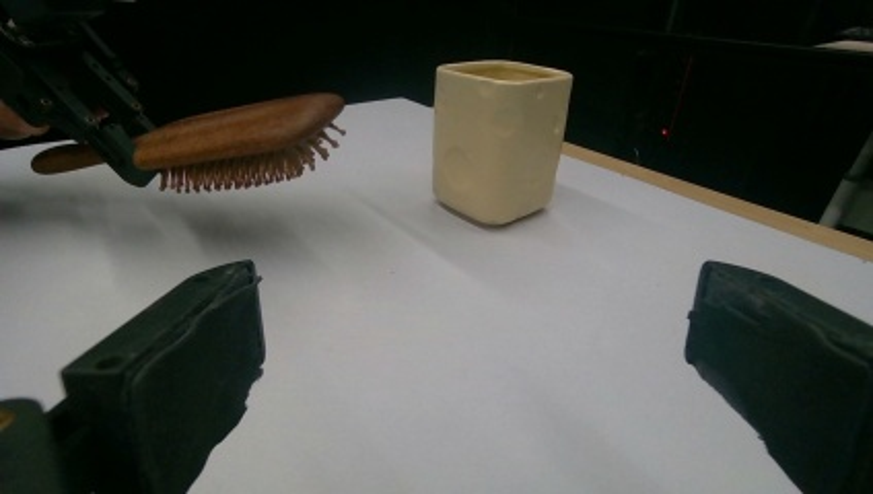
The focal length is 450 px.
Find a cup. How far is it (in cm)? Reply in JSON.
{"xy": [501, 97], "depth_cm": 29.5}
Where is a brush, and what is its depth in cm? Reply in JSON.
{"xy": [246, 147], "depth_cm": 27.1}
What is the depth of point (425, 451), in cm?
18.4
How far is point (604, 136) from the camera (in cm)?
162.5
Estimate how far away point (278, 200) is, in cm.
38.0
